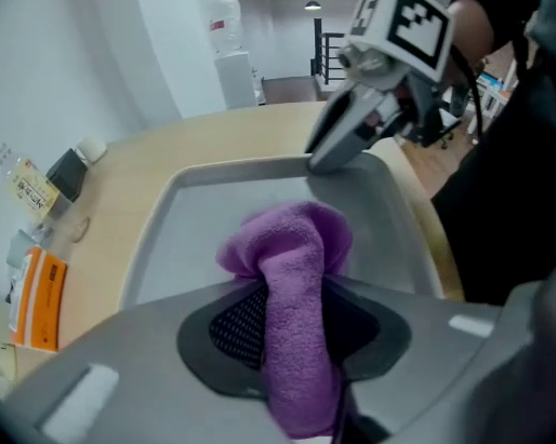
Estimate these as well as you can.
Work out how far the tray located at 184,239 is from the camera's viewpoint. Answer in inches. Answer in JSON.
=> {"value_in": 6.3}
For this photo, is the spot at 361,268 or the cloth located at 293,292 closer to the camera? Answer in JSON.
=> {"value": "cloth located at 293,292"}
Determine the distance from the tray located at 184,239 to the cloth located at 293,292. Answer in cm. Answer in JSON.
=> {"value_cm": 13.0}
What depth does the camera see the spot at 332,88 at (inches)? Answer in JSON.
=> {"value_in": 87.4}
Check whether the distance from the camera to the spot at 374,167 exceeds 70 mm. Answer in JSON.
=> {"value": true}
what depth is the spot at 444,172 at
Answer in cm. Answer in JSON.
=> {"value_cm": 123.5}
